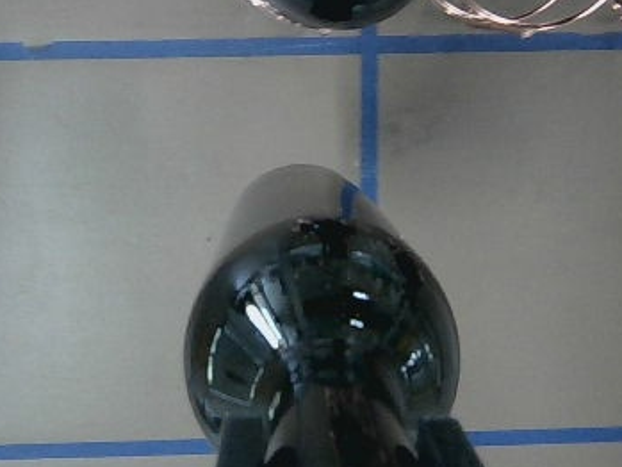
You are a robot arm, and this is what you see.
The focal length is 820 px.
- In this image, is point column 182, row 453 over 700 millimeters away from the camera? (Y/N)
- N.
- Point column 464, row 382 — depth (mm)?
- 504 millimeters.
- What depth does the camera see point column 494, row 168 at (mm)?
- 469 millimeters.
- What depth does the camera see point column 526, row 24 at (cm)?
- 44.2 centimeters.
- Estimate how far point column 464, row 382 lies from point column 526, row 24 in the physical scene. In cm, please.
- 21.2 centimeters.
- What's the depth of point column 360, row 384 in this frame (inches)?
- 6.7 inches.
